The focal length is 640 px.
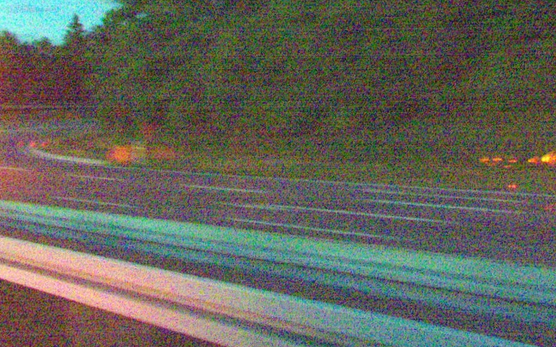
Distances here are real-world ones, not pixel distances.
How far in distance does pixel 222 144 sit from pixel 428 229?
21.7 metres

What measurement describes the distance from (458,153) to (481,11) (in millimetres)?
5392

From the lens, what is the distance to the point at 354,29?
2753 centimetres

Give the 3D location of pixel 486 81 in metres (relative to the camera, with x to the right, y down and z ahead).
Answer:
(7.00, -3.00, 21.25)

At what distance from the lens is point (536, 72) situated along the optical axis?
772 inches

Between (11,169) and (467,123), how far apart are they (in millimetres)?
16713

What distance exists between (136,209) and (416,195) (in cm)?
604

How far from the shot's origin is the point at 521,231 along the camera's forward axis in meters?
8.84

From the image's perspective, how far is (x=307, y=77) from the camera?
24.7 m

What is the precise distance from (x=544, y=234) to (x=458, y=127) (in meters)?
13.7

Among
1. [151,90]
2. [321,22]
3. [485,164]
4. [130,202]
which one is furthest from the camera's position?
[151,90]

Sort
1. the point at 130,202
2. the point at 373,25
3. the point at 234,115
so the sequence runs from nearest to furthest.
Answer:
the point at 130,202
the point at 373,25
the point at 234,115

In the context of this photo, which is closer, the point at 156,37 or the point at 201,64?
the point at 201,64

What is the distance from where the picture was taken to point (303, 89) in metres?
25.1

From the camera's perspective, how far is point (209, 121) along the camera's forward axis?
105ft

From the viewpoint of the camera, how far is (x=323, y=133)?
2575 cm

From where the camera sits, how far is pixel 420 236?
8.51 metres

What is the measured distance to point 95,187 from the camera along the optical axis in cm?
1690

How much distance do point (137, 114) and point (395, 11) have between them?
19.0 m

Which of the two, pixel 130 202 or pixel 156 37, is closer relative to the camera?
pixel 130 202

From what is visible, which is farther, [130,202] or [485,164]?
[485,164]

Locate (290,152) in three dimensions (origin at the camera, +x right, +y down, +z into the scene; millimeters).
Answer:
(487, -852, 25822)

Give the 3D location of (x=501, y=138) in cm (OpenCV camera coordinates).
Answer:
(710, -109, 2025)
